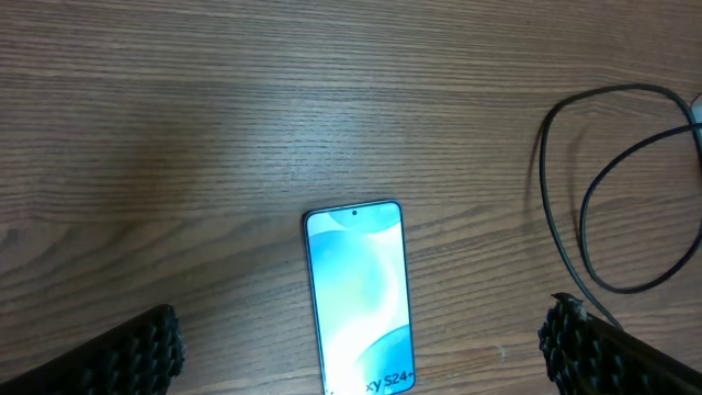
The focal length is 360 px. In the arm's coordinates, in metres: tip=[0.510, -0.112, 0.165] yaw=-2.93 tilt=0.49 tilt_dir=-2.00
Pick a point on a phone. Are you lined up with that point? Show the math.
Phone: pixel (354, 235)
Spot straight below the gripper: (279, 228)
Offset right in the image ≈ 0.054 m
Offset up in the image ≈ -0.005 m
Image right, in the arm's axes = (cos(yaw), sin(yaw)) = (cos(-2.93), sin(-2.93)) = (-0.978, -0.210)
Image up, in the arm's axes = (-sin(yaw), cos(yaw)) = (0.210, -0.978)
Move = offset right × image right + offset up × image up = 0.054 × (-0.978, -0.210) + (-0.005) × (0.210, -0.978) = (-0.054, -0.006) m
Target = tip + move = (0.510, -0.112) + (-0.054, -0.006) = (0.456, -0.118) m
Length of the move = √((-0.054)² + (-0.006)²) = 0.054 m
Lined up (within 0.02 m)? 0.054 ≥ 0.02, so no
